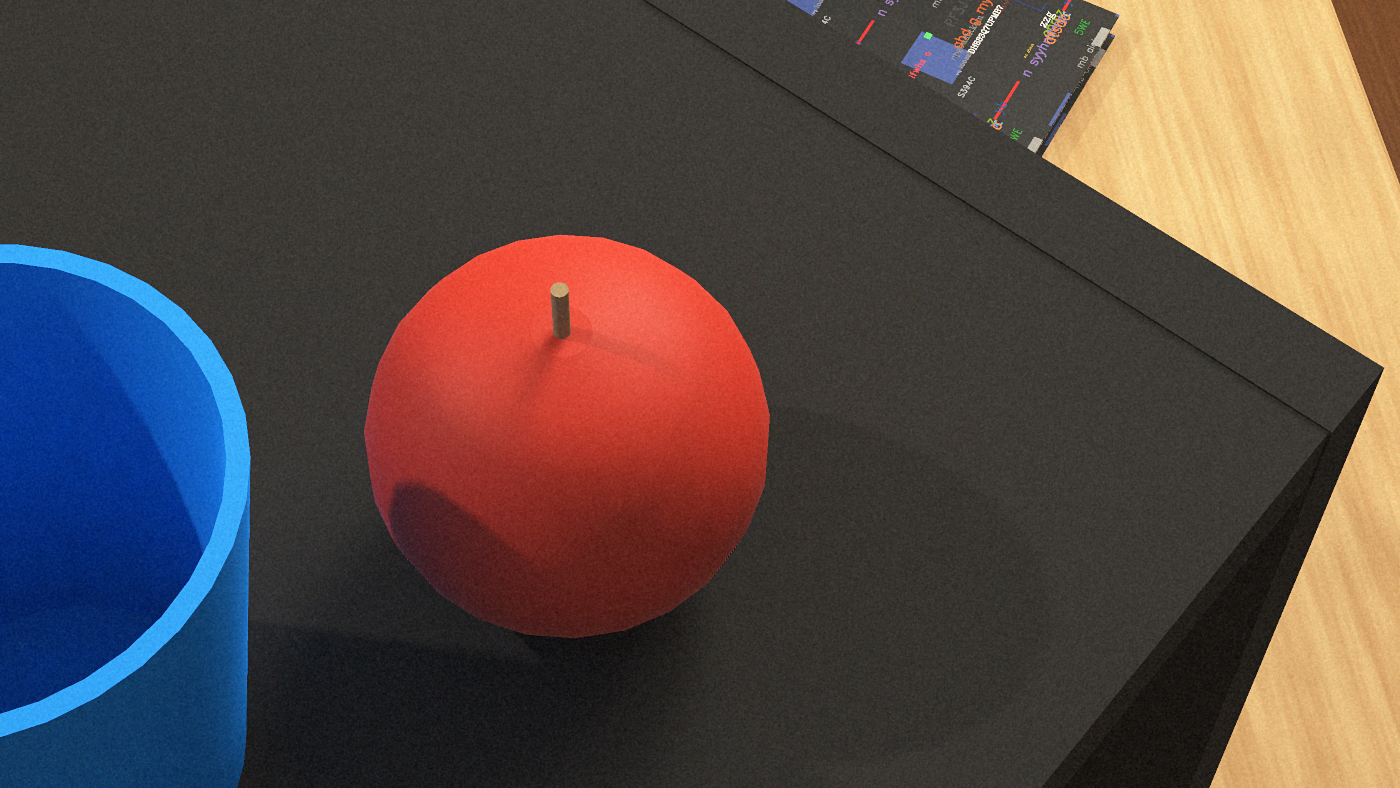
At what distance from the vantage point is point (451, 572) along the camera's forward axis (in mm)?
373

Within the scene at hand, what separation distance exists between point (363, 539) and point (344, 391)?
0.093 ft

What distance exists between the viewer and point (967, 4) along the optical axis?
87.1cm

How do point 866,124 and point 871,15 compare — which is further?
point 871,15

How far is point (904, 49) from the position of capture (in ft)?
2.821

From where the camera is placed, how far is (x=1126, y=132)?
0.856 metres

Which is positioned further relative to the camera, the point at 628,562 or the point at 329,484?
the point at 329,484

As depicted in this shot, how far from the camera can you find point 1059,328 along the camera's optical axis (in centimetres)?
43.5

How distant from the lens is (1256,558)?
465mm

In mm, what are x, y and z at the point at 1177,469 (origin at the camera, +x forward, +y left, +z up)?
(421, -77, -12)

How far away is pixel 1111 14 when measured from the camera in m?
0.869

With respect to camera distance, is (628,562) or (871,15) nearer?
(628,562)

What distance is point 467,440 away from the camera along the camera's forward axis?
363mm

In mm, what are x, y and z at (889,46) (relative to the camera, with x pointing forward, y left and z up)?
(861, -62, 114)

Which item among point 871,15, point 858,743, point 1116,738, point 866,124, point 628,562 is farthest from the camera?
point 871,15

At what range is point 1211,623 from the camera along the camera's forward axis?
1.607 ft

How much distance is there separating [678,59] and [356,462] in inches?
3.90

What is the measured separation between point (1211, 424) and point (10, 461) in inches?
7.45

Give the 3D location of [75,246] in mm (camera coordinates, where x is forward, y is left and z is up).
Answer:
(443, 106, 25)

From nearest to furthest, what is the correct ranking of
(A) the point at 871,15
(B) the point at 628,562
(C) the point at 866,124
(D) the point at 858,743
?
(B) the point at 628,562, (D) the point at 858,743, (C) the point at 866,124, (A) the point at 871,15

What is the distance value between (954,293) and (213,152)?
13.1cm

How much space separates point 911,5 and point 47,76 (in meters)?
0.454

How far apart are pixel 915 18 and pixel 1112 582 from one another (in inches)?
19.03
